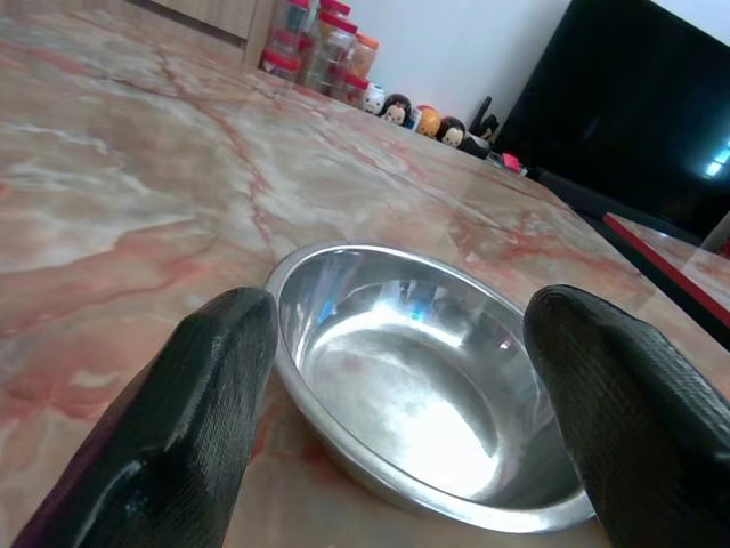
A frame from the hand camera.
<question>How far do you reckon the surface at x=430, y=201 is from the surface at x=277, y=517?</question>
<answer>0.445 metres</answer>
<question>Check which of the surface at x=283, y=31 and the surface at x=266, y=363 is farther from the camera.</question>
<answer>the surface at x=283, y=31</answer>
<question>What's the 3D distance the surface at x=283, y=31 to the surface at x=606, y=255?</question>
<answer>1.041 metres</answer>
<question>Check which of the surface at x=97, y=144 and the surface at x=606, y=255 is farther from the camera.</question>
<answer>the surface at x=606, y=255</answer>
